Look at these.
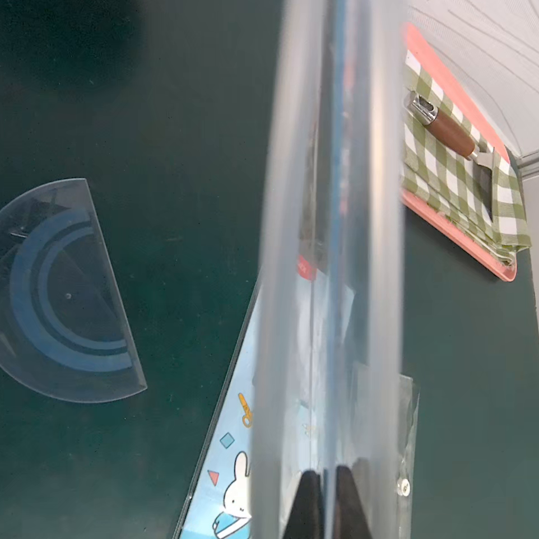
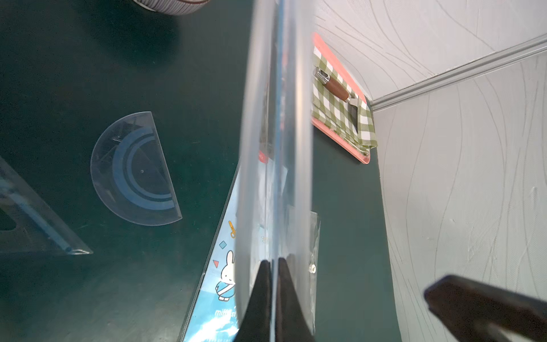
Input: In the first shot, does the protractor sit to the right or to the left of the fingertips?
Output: left
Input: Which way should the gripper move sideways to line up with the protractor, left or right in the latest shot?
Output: left
